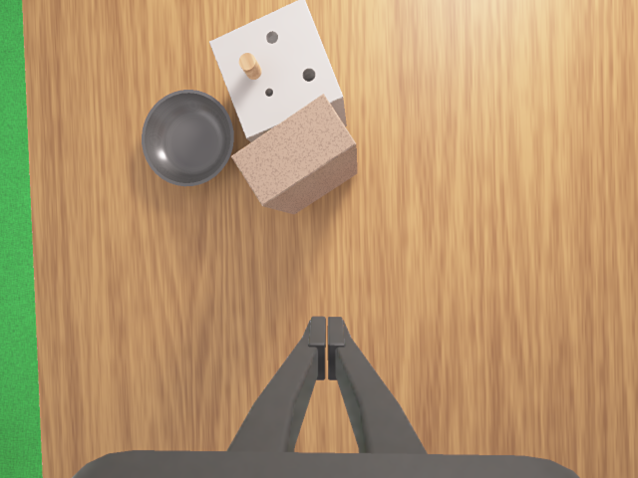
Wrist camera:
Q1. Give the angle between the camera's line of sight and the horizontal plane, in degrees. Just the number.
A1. 84

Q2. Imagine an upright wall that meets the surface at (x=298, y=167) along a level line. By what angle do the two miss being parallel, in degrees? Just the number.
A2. 90

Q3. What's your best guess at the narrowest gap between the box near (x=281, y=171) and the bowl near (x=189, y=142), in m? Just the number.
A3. 0.04

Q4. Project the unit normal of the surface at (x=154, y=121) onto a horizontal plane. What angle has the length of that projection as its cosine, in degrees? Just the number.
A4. 37

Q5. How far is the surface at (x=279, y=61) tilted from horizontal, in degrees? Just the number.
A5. 0

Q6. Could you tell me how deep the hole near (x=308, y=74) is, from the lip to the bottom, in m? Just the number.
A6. 0.02

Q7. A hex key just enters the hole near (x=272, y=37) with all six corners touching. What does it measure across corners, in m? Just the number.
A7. 0.01

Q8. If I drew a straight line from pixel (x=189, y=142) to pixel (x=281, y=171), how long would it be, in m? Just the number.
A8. 0.17

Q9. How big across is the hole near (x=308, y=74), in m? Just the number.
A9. 0.01

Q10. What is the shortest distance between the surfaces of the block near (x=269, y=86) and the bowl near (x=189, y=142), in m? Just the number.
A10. 0.02

